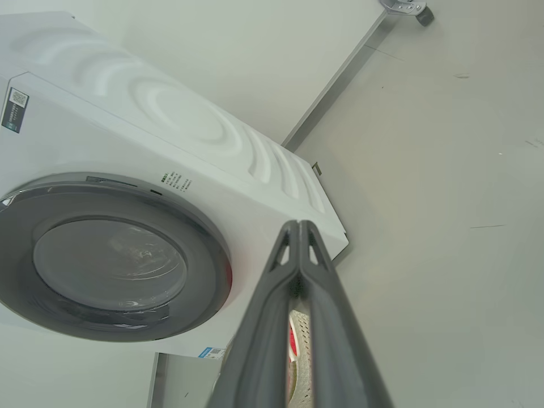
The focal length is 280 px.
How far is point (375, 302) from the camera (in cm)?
57.8
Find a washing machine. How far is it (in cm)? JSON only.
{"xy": [114, 197], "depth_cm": 44.6}
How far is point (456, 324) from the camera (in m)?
0.44
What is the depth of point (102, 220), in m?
0.49
